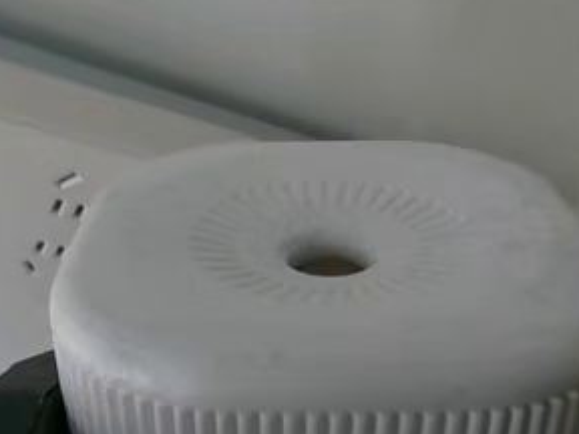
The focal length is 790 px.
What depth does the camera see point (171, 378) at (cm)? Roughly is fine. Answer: 6
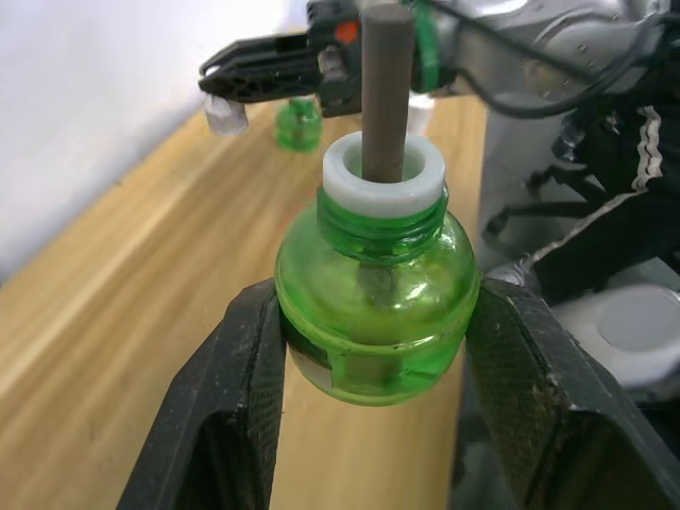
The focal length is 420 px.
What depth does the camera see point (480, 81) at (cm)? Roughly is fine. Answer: 25
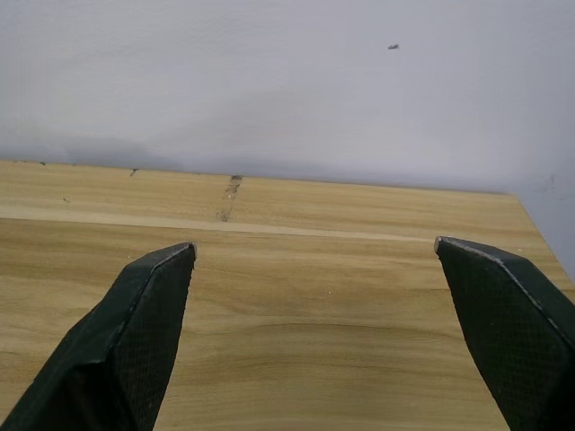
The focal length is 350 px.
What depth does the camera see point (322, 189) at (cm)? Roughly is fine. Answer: 28
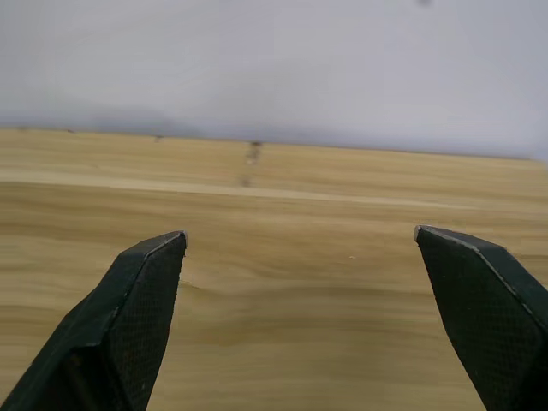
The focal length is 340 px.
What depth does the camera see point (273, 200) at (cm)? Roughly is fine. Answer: 22
